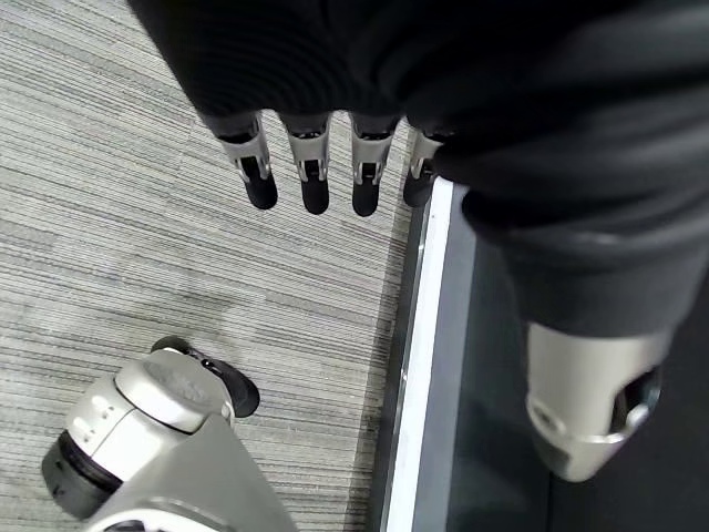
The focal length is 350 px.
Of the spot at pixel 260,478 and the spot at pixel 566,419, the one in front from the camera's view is the spot at pixel 566,419.
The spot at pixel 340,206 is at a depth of 71.7 centimetres.
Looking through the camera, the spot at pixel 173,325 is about 57.3 centimetres away.
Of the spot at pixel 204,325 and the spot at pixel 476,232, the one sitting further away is the spot at pixel 204,325.
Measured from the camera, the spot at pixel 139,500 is 14.8 centimetres away.
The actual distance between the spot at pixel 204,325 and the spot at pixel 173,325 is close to 4.6 centimetres.
